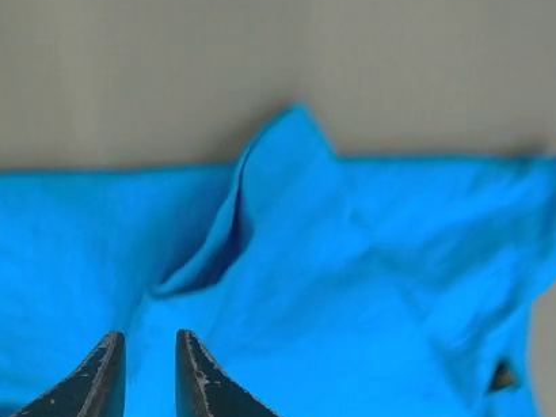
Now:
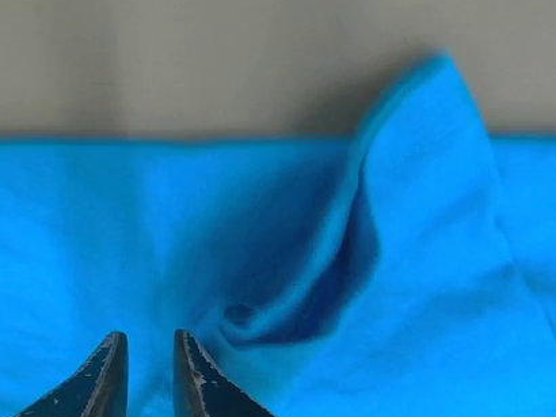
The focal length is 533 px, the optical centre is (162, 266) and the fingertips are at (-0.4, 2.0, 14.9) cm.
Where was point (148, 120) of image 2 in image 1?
[97, 156]
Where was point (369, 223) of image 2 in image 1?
[247, 216]
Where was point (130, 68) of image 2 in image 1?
[82, 122]
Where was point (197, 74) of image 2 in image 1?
[128, 124]
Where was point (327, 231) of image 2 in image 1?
[217, 221]
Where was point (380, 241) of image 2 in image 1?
[255, 227]
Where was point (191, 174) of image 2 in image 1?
[127, 194]
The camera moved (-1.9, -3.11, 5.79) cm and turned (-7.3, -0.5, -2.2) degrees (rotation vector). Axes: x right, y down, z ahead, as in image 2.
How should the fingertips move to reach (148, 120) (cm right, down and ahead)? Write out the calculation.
In image 1: (97, 156)
Lens distortion: small
Without the rotation = (97, 156) rotated by (7.3, 0.5, 2.2) degrees = (105, 81)
Disparity in x = 105 − 148 = -43 px
Pixels from centre = 105 − 162 = -57 px
Depth = (focal length × move right − pixels from centre × move ahead) ÷ disparity = (533 × (-1.9) − (-57) × 5.79) ÷ (-43) = (-1012.7 − (-330.03)) ÷ (-43) = -682.67 ÷ (-43) = 15.9 cm
Right of the camera = (x − centre x) × depth ÷ focal length = (148 − 162) × 15.9 ÷ 533 = -0.4 cm
Down from the camera = (y − centre y) × depth ÷ focal length = (120 − 266) × 15.9 ÷ 533 = -4.4 cm
Offset = (right, down, depth) − fingertips = (-0.4, -4.4, 15.9) − (-0.4, 2.0, 14.9) = (0.0, -6.4, 1.0) cm
If I closed now, would that point be between the fingertips? no
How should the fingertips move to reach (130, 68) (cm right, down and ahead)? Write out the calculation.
In image 1: (82, 122)
Lens distortion: small
Without the rotation = (82, 122) rotated by (7.3, 0.5, 2.2) degrees = (90, 43)
Disparity in x = 90 − 130 = -40 px
Pixels from centre = 90 − 162 = -72 px
Depth = (focal length × move right − pixels from centre × move ahead) ÷ disparity = (533 × (-1.9) − (-72) × 5.79) ÷ (-40) = (-1012.7 − (-416.88)) ÷ (-40) = -595.82 ÷ (-40) = 14.9 cm
Right of the camera = (x − centre x) × depth ÷ focal length = (130 − 162) × 14.9 ÷ 533 = -0.9 cm
Down from the camera = (y − centre y) × depth ÷ focal length = (68 − 266) × 14.9 ÷ 533 = -5.5 cm
Offset = (right, down, depth) − fingertips = (-0.9, -5.5, 14.9) − (-0.4, 2.0, 14.9) = (-0.5, -7.5, 0.0) cm
If I closed now, would that point be between the fingertips? no
